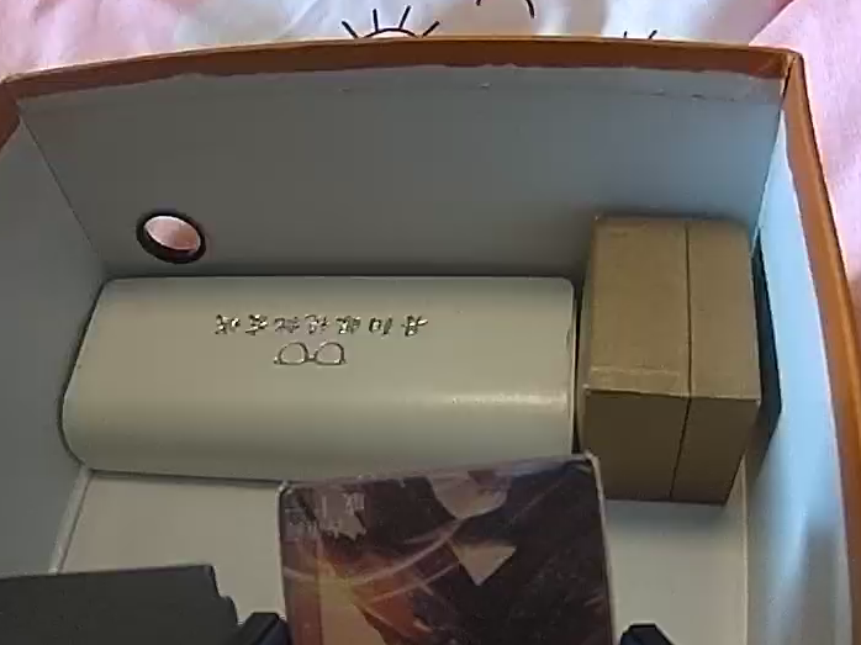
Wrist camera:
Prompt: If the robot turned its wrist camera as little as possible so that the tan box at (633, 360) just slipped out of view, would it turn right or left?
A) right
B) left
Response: B

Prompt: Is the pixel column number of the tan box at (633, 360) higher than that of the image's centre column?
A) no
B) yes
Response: B

